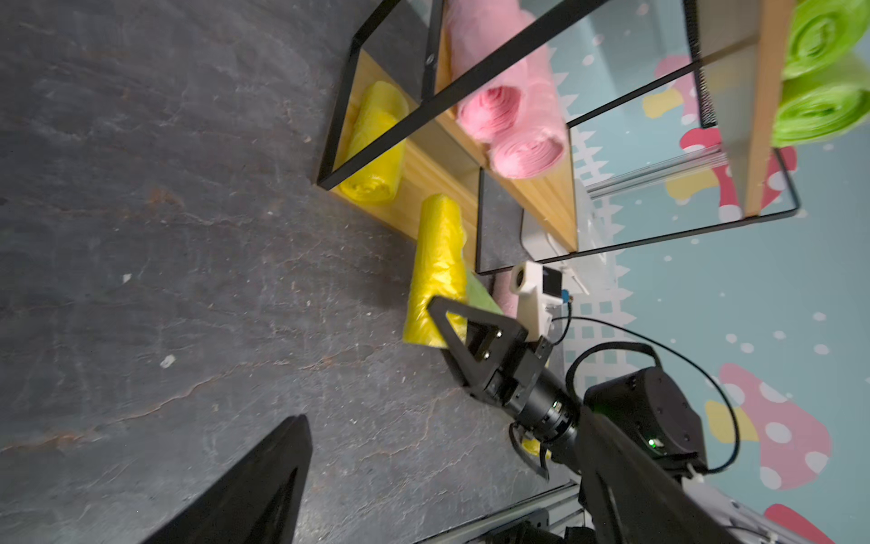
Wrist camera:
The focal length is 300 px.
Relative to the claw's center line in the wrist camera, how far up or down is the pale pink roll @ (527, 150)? up 0.054 m
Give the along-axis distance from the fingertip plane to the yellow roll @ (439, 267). 0.186 m
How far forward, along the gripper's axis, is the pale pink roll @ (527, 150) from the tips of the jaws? 0.193 m
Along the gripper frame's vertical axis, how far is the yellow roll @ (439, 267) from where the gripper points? down 0.040 m
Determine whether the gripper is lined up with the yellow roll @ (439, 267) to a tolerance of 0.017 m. nope
